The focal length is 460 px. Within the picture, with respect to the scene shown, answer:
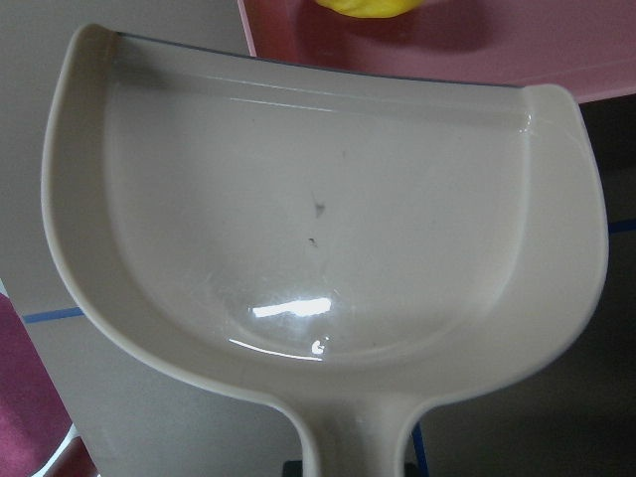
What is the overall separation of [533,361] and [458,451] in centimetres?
39.2

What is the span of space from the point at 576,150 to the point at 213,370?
0.199 meters

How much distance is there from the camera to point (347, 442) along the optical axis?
141 millimetres

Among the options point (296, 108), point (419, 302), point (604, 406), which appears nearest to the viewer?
point (419, 302)

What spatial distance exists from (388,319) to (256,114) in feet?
0.397

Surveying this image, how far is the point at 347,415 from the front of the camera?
0.148m

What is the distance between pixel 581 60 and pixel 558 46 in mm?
21

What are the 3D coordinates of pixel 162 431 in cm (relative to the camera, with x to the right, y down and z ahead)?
(-18.3, 22.4, 54.2)

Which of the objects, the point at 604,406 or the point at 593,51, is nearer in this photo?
the point at 593,51

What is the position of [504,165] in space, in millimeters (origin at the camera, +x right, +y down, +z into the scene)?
(97, -40, 242)

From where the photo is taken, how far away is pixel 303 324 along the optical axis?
0.206 m

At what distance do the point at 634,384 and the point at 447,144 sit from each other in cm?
37.1

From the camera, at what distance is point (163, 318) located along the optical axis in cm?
19.0

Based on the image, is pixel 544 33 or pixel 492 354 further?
pixel 544 33

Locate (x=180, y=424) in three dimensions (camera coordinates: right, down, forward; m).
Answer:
(-0.160, 0.213, 0.535)

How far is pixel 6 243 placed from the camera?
47.2 centimetres

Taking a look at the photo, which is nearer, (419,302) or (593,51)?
(419,302)

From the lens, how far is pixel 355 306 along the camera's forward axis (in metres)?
0.211

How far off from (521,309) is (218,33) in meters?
0.315

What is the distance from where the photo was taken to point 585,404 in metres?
0.466

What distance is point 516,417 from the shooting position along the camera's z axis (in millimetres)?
481

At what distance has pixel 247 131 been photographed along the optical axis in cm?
23.4

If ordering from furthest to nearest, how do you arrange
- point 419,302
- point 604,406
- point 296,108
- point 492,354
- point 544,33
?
point 604,406
point 544,33
point 296,108
point 419,302
point 492,354
